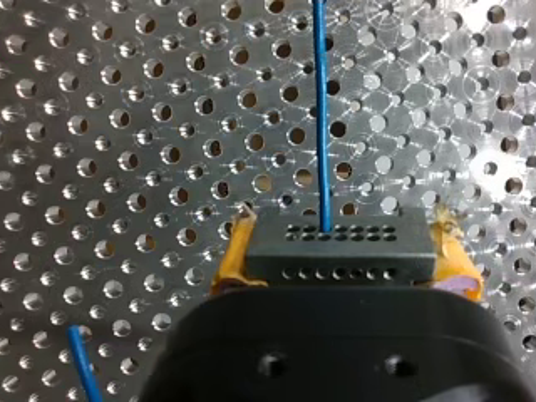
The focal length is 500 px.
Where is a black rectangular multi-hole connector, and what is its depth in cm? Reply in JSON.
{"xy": [376, 248], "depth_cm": 10.9}
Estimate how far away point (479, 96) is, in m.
0.237
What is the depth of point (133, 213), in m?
0.242
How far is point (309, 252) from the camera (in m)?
0.108
